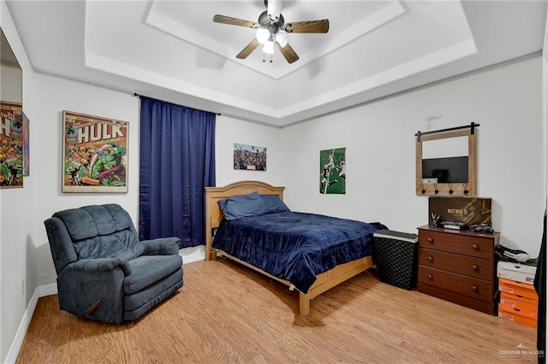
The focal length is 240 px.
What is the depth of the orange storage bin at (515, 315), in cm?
210.4
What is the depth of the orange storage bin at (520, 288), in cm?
210.5
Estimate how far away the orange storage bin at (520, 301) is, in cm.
209.6
